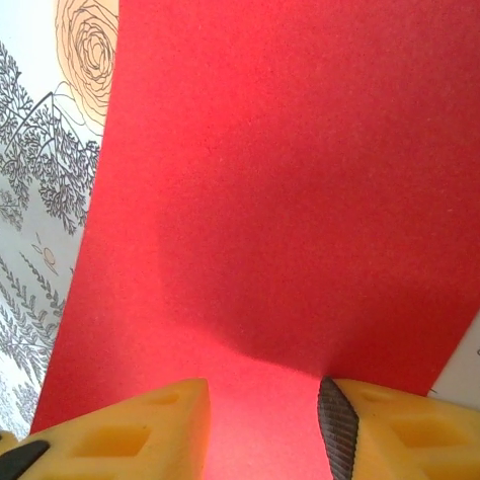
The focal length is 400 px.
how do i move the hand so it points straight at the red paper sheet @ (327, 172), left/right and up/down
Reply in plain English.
The end effector points straight at the red paper sheet @ (327, 172) after shifting 0.010 meters to the right and 0.053 meters up.
